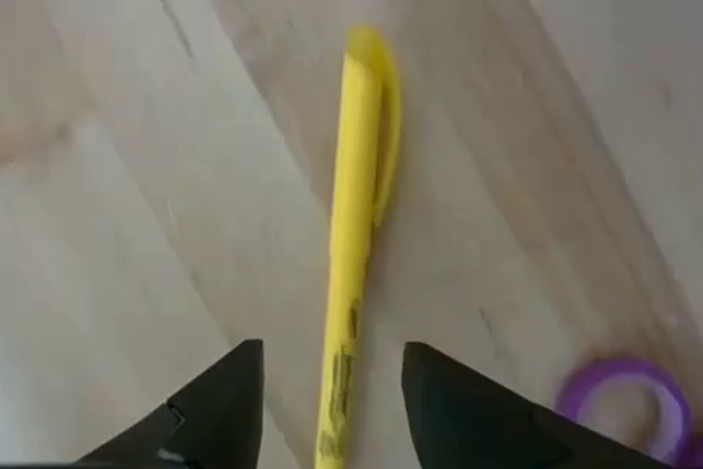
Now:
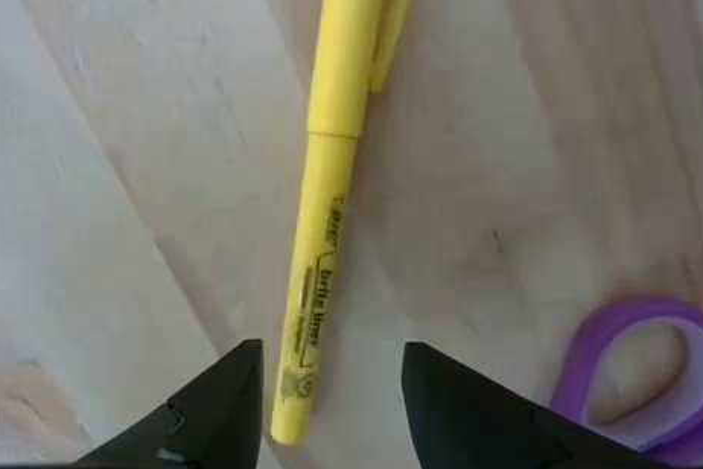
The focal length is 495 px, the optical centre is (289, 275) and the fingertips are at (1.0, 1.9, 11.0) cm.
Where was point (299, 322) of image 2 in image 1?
[331, 395]
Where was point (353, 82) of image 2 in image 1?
[361, 219]
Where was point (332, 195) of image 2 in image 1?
[350, 299]
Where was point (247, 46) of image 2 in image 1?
[289, 202]
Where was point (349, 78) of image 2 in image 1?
[358, 216]
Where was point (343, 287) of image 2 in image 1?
[364, 369]
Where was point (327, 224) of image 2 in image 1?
[348, 320]
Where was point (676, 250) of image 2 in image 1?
[632, 322]
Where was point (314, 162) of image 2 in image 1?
[335, 277]
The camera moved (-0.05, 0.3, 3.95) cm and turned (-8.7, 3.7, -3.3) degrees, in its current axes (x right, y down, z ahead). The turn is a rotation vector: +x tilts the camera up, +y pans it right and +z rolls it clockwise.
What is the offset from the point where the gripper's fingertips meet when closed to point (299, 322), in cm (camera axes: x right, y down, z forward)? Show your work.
Match in image 1: (331, 395)
Lens distortion: small
With the camera's turn undone = (331, 395) rotated by (8.7, -3.7, 3.3) degrees = (294, 319)
Disparity in x = 294 − 299 = -5 px, too small to triangulate
Estimated depth ≈ 11.7 cm
Right of the camera = (x − centre x) × depth ÷ focal length = (299 − 289) × 11.7 ÷ 495 = 0.2 cm
Down from the camera = (y − centre y) × depth ÷ focal length = (322 − 275) × 11.7 ÷ 495 = 1.1 cm
Offset = (right, down, depth) − fingertips = (0.2, 1.1, 11.7) − (1.0, 1.9, 11.0) = (-0.8, -0.8, 0.7) cm
Between the fingers? maybe
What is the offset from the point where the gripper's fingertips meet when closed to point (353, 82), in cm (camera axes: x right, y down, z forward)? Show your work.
Match in image 1: (361, 219)
Lens distortion: small
With the camera's turn undone = (361, 219) rotated by (8.7, -3.7, 3.3) degrees = (336, 145)
Disparity in y = 145 − 82 = 63 px
Pixels from centre = 145 − 275 = -130 px
Depth = (focal length × move down − pixels from centre × move ahead) ÷ disparity = (495 × 0.3 − (-130) × 3.95) ÷ 63 = (148.5 − (-513.5)) ÷ 63 = 662 ÷ 63 = 10.5 cm
Right of the camera = (x − centre x) × depth ÷ focal length = (353 − 289) × 10.5 ÷ 495 = 1.4 cm
Down from the camera = (y − centre y) × depth ÷ focal length = (82 − 275) × 10.5 ÷ 495 = -4.1 cm
Offset = (right, down, depth) − fingertips = (1.4, -4.1, 10.5) − (1.0, 1.9, 11.0) = (0.4, -6.0, -0.5) cm
Between the fingers? no
